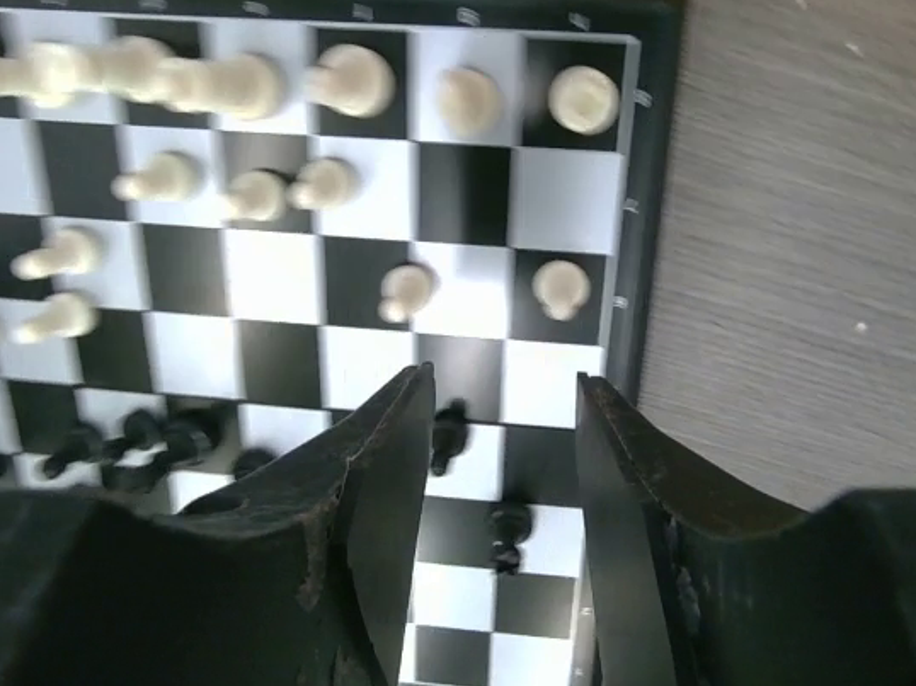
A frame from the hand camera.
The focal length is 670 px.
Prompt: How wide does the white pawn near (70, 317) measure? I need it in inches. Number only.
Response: 0.6

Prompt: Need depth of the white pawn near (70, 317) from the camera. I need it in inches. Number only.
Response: 8.9

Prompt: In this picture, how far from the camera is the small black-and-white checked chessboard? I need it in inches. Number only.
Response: 8.9

